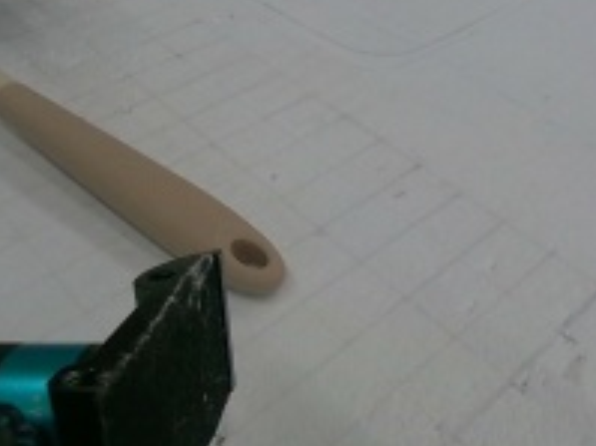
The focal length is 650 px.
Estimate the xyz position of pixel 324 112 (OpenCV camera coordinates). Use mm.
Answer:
(11, -43, 257)

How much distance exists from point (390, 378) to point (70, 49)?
0.206 m

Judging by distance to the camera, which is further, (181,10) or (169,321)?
(181,10)

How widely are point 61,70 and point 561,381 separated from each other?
0.747ft

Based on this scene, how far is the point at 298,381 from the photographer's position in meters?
0.172

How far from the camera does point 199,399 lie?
92 mm

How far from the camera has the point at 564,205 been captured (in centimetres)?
21.4

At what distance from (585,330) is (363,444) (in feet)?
0.241

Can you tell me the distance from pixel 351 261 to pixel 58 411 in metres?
0.138

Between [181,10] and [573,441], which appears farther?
[181,10]

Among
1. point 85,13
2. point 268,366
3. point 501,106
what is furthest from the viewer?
point 85,13

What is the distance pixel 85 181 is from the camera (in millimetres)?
222

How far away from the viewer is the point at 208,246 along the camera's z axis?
7.56 inches

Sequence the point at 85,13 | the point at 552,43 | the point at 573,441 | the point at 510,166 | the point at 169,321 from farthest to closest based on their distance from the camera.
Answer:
the point at 85,13
the point at 552,43
the point at 510,166
the point at 573,441
the point at 169,321

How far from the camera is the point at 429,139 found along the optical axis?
0.796 feet

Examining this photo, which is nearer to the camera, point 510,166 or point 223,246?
point 223,246

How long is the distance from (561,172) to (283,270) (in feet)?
0.360

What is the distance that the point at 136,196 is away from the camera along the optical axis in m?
0.209

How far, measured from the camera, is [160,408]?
80mm

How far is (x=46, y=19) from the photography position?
12.30 inches

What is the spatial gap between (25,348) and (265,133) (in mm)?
173

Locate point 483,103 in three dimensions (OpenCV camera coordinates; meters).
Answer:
(0.075, -0.048, 0.258)

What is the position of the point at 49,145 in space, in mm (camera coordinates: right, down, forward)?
(-81, -25, 229)
